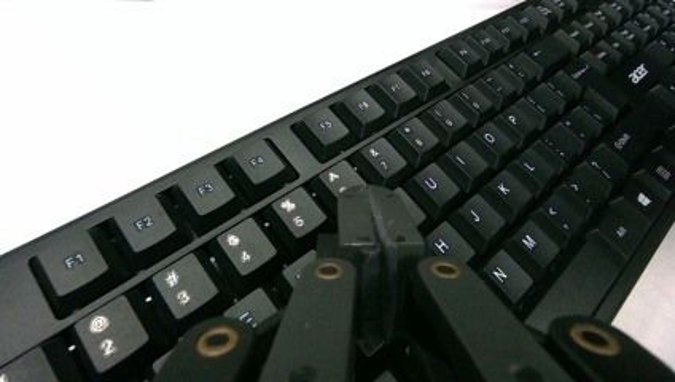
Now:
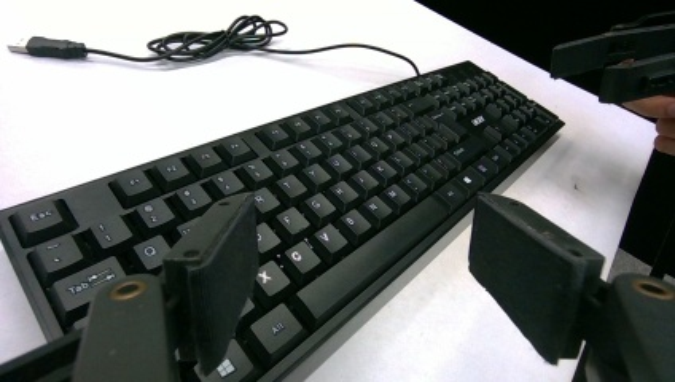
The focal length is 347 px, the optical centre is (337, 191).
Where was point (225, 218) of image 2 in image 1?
on the gripper
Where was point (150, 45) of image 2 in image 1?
out of view
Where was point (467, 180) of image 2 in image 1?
[643, 200]
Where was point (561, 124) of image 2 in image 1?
out of view
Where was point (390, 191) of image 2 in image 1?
[525, 237]
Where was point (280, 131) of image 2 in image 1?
[334, 121]
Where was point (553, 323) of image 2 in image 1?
on the gripper
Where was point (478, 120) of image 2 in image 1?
[638, 73]
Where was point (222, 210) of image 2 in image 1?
on the gripper
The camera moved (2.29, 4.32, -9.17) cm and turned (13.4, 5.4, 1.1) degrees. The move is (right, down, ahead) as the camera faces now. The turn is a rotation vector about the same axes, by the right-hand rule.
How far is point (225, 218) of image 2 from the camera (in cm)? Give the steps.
In image 1: it moves with the camera, so can't triangulate
Estimated depth ≈ 8.4 cm
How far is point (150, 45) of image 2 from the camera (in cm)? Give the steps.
In image 1: out of view, so can't triangulate
Estimated depth ≈ 28.0 cm
